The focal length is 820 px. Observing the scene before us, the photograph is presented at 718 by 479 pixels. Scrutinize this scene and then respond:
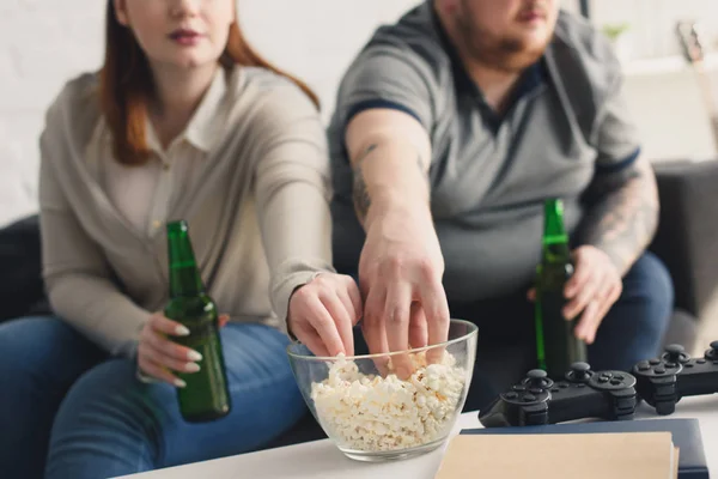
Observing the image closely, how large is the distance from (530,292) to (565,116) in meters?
0.31

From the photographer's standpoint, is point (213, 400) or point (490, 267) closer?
point (213, 400)

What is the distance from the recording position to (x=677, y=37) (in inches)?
100

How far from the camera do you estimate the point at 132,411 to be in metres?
1.00

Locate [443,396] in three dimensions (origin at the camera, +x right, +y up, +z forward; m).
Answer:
(0.07, -0.13, 0.67)

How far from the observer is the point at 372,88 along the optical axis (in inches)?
47.8

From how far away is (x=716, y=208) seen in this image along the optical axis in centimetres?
149

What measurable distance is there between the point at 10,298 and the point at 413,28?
0.92 m

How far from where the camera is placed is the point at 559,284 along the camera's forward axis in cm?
128

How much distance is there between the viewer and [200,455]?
104cm

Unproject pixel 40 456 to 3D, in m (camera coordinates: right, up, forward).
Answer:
(-0.46, -0.32, 1.18)

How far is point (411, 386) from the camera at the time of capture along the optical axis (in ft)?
2.15

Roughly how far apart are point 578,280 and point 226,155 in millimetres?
565

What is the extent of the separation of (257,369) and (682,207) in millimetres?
875

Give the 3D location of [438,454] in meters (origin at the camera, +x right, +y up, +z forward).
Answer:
(0.07, -0.18, 0.68)

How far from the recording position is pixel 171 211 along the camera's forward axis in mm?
1255

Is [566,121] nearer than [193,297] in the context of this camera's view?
No

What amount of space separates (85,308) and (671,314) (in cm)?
103

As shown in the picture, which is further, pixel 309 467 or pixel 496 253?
pixel 496 253

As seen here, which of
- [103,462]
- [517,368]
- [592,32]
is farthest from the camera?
[592,32]

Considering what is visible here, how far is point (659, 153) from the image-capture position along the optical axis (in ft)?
9.77

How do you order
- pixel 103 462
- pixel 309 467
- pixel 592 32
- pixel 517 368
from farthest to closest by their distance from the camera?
1. pixel 592 32
2. pixel 517 368
3. pixel 103 462
4. pixel 309 467

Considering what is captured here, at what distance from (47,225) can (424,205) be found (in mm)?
741
